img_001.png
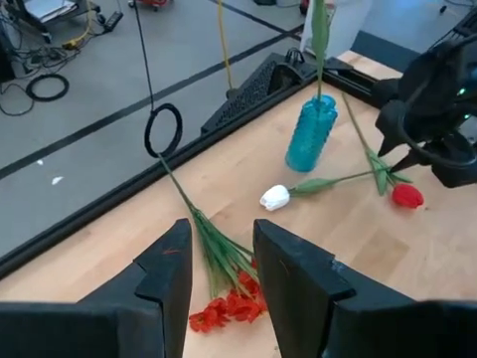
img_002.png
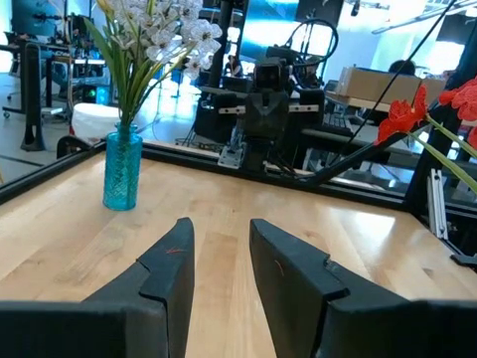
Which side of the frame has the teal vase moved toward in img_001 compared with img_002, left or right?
right
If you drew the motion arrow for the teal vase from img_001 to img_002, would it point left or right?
left
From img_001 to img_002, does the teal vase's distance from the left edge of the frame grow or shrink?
shrink
